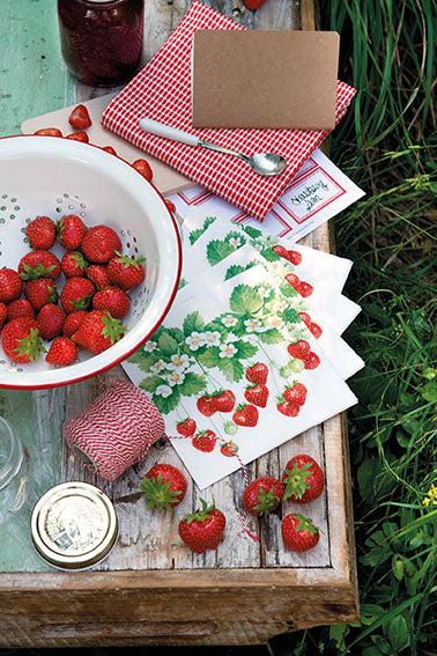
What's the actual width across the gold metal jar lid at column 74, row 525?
74 mm
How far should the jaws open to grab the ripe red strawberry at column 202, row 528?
38 mm
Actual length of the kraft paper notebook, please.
140 mm
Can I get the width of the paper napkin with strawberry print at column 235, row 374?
161 mm
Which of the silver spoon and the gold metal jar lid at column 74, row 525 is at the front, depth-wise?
the gold metal jar lid
